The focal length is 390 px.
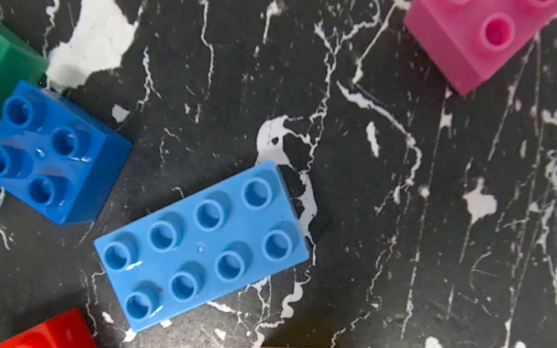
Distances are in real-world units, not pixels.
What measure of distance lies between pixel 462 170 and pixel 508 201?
2.0 centimetres

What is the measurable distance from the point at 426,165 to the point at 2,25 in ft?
0.51

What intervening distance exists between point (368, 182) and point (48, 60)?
0.12 meters

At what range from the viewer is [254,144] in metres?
0.14

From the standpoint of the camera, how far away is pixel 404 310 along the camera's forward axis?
0.14m

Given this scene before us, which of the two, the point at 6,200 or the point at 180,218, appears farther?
the point at 6,200

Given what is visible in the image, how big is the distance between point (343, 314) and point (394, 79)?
80mm

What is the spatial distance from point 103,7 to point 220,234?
0.285 ft

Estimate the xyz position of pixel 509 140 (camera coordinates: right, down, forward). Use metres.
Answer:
(0.081, -0.010, 0.135)

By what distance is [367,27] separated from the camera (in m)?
0.14

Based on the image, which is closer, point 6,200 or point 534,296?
point 534,296

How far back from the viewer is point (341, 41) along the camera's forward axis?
14.2 cm

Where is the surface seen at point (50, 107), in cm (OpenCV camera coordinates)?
(-7.1, -1.8, 13.0)

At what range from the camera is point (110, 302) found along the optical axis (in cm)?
14.6

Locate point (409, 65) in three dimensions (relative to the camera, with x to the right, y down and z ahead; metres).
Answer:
(0.046, -0.034, 0.140)

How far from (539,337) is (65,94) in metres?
0.19

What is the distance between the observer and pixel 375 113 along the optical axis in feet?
0.46

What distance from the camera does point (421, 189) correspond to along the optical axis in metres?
0.14

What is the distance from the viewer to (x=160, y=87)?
0.15 meters

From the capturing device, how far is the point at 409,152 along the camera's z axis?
138mm
